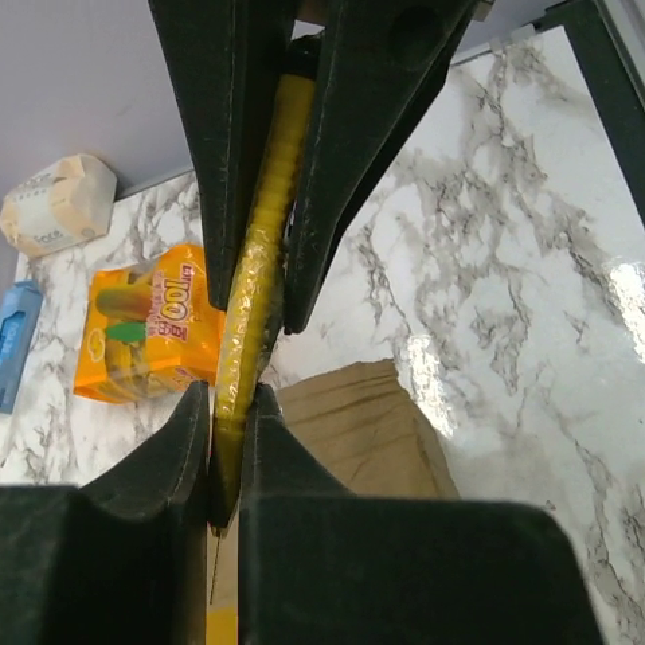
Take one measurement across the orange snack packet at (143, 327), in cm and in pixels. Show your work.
Actual span ~ 13.1 cm
Edge pixels: (131, 267), (157, 393)
Apparent span = sqrt((157 - 131)**2 + (393 - 267)**2) = 129 px
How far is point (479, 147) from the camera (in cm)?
47.6
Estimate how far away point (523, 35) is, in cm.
51.1
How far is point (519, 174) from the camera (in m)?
0.449
